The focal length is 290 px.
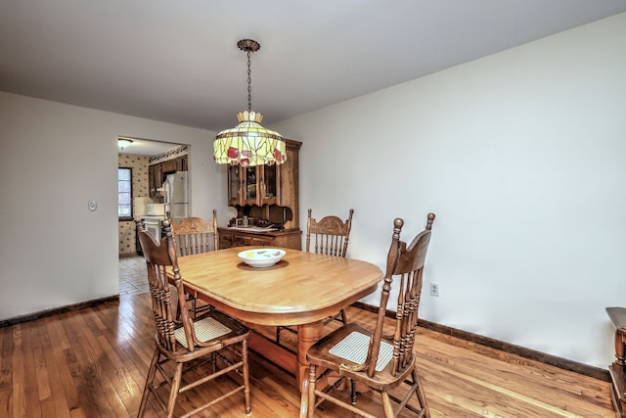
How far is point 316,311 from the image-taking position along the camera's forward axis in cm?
131

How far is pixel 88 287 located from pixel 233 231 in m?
1.77

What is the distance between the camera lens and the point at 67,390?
1808 millimetres

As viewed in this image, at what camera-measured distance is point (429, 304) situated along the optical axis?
266cm

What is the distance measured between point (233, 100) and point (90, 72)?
4.08 ft

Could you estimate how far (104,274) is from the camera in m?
3.51

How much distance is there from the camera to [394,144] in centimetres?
289

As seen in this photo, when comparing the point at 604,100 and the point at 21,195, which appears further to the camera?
the point at 21,195

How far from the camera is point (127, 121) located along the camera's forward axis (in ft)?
12.0

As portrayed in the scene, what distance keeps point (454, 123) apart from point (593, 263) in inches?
55.2

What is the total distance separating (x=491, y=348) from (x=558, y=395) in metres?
0.56

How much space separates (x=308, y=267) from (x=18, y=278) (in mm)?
3203

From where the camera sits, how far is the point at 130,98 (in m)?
3.05

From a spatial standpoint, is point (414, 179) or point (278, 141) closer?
point (278, 141)

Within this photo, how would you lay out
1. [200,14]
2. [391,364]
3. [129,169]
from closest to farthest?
[391,364] < [200,14] < [129,169]

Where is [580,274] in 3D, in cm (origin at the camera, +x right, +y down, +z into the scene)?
(182, 45, 195)

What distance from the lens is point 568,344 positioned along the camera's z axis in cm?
199

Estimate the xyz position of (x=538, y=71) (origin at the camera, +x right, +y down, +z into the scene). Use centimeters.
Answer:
(164, -100, 208)

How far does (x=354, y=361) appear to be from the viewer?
4.25 ft

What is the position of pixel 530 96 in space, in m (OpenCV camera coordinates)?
(1.61, -0.83, 2.12)

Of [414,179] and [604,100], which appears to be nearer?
[604,100]

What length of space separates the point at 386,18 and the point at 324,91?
4.12ft

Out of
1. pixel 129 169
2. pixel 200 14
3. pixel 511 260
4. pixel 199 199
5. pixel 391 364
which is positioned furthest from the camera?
pixel 129 169
